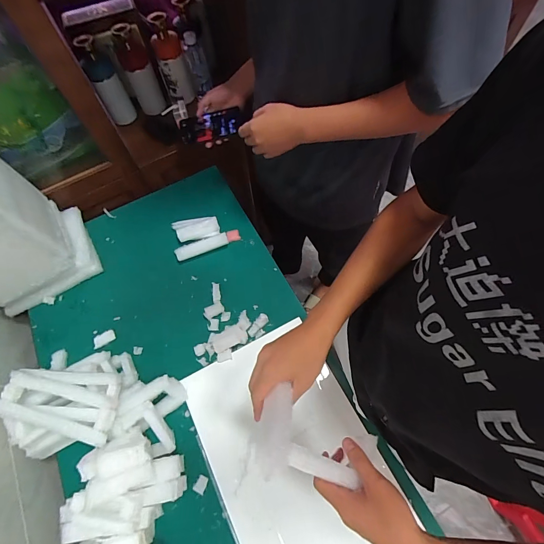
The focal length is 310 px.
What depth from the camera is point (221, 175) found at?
3.009 ft

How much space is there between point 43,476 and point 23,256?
0.422 meters

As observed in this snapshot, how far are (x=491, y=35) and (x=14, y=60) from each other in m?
0.928

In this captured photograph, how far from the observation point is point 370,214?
78.4 cm

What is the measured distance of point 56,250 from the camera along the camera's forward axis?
673 mm

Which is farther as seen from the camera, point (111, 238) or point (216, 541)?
point (111, 238)

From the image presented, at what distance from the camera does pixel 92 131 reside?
29.09 inches

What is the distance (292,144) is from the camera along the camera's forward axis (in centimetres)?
57.0

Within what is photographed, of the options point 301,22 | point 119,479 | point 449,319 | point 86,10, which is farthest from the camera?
point 86,10

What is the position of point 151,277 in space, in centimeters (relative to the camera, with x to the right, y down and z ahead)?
(-29.4, 1.3, 76.5)

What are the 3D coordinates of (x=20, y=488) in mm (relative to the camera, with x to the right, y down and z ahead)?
(-447, 385, 556)

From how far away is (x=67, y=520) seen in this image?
0.508 meters

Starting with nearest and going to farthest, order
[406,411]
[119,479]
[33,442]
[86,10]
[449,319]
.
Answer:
1. [449,319]
2. [406,411]
3. [119,479]
4. [33,442]
5. [86,10]

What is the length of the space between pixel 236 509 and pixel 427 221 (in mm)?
586

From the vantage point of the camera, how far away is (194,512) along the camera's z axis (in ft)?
1.874

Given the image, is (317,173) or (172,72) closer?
(317,173)

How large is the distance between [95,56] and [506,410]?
995 millimetres

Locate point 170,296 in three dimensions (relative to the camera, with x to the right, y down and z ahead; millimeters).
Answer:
(-245, 60, 753)

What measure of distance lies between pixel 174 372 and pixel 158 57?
0.771 metres

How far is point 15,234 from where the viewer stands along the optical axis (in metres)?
0.580

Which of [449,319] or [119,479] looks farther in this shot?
[119,479]

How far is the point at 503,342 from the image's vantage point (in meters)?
0.214

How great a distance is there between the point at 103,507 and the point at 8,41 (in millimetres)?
923
